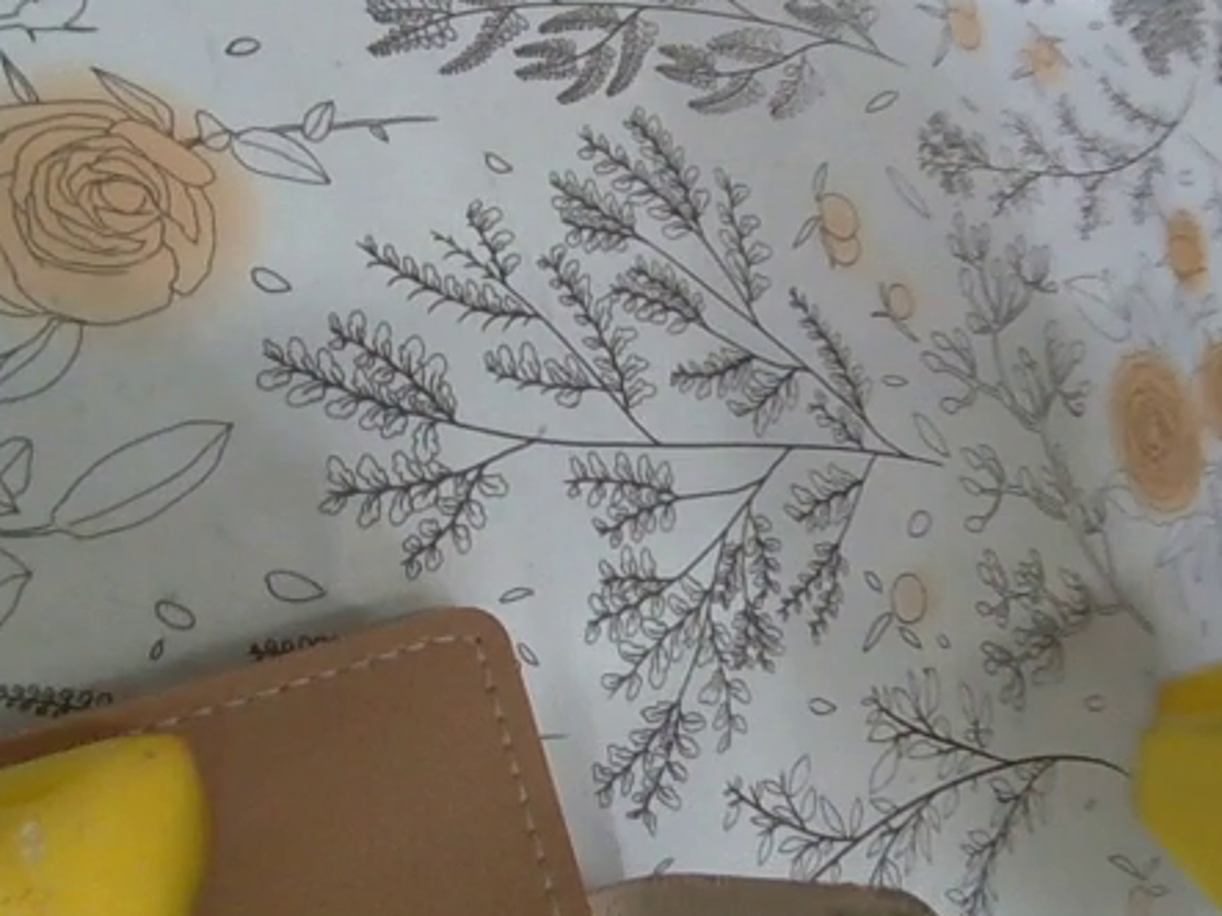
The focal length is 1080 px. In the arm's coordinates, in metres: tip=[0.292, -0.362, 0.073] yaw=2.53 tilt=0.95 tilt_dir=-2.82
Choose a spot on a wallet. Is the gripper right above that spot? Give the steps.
Wallet: pixel (387, 900)
Going straight down, the gripper lands at: (493, 754)
Error right in the picture ~ -0.013 m
Error up in the picture ~ -0.014 m
Picture right, in the arm's axes = (cos(yaw), sin(yaw)) = (cos(2.53), sin(2.53)) = (-0.819, 0.574)
Picture up, in the arm's axes = (-sin(yaw), cos(yaw)) = (-0.574, -0.819)
Move = error right * picture right + error up * picture up = -0.013 * (-0.819, 0.574) + (-0.014) * (-0.574, -0.819) = (0.019, 0.004) m
New position = tip + move = (0.292, -0.362) + (0.019, 0.004) = (0.311, -0.358) m
Distance to move = sqrt(0.019**2 + 0.004**2) = 0.019 m
Lined up (within 0.02 m)? 0.019 < 0.02, so yes
